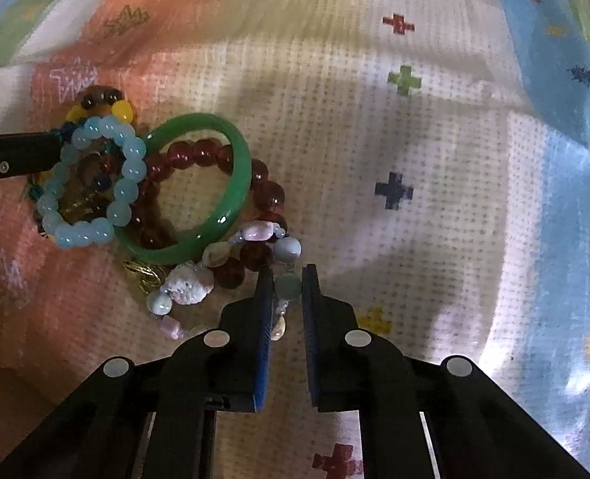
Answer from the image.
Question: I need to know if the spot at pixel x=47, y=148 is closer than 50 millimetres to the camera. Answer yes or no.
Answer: no

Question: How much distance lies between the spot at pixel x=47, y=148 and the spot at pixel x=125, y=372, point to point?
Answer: 114 millimetres

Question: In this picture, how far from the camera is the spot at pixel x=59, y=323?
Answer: 127 millimetres

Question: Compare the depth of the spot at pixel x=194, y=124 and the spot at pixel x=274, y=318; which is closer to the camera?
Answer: the spot at pixel x=274, y=318

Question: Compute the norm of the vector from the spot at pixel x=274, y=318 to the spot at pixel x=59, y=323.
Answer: 110 millimetres

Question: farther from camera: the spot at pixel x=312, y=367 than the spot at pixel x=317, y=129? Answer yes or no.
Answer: no

